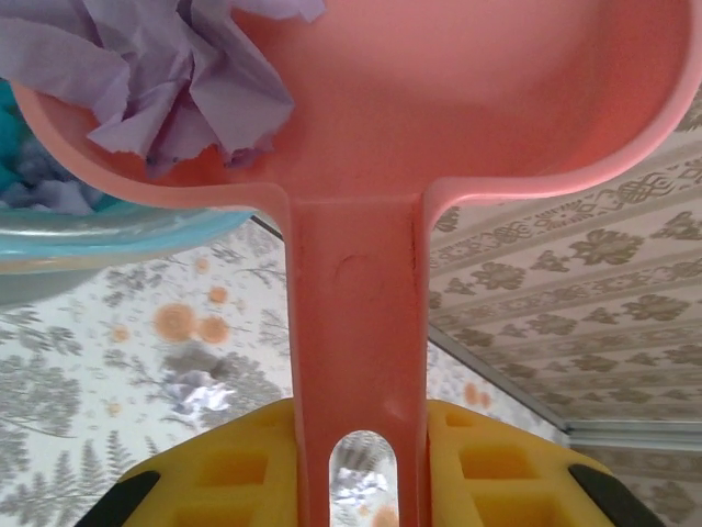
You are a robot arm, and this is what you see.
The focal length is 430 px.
1. Please identify which of the spot at pixel (x=663, y=251) and the spot at pixel (x=562, y=335) is nearest the camera.
The spot at pixel (x=663, y=251).
2. The spot at pixel (x=682, y=219) vs the spot at pixel (x=211, y=130): how much deeper into the scene is the first? Round it.
12 inches.
3. In this image, which is closer: the spot at pixel (x=32, y=434) or the spot at pixel (x=451, y=491)?
The spot at pixel (x=451, y=491).
4. Determine the distance from the spot at pixel (x=562, y=335) to the spot at pixel (x=169, y=258). Round it.
22 inches.
